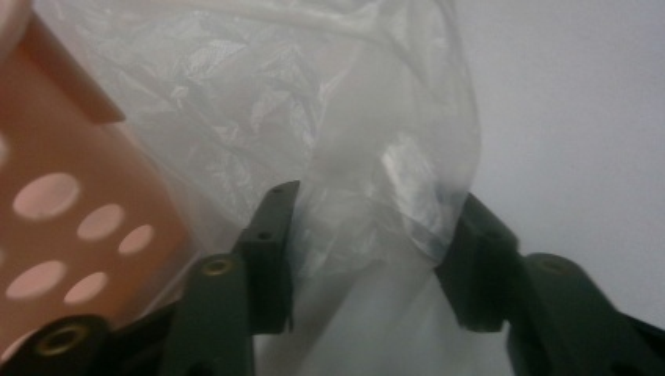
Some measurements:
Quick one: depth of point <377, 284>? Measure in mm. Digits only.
98
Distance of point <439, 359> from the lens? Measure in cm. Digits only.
10.2
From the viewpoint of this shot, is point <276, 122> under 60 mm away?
no
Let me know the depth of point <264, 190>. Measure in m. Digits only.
0.104
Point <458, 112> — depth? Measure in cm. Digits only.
12.4
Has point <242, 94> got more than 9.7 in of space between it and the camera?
no
